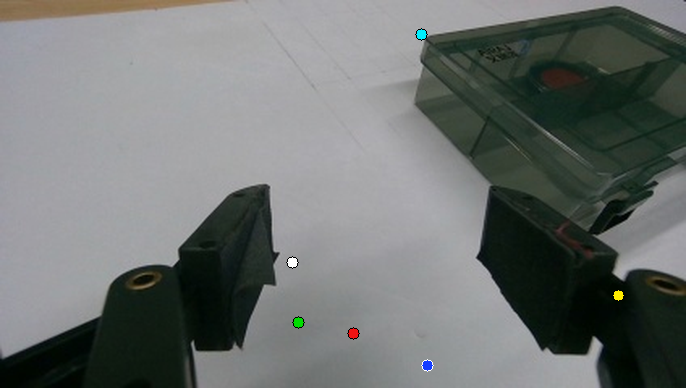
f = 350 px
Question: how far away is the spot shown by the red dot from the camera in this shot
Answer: 144 mm

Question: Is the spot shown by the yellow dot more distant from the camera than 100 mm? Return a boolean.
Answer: false

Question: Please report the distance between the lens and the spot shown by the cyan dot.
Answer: 323 mm

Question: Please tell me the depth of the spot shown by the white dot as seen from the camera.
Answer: 162 mm

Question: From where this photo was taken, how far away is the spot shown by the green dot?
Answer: 145 mm

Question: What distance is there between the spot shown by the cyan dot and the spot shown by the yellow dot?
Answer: 308 mm

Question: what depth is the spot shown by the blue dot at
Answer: 139 mm

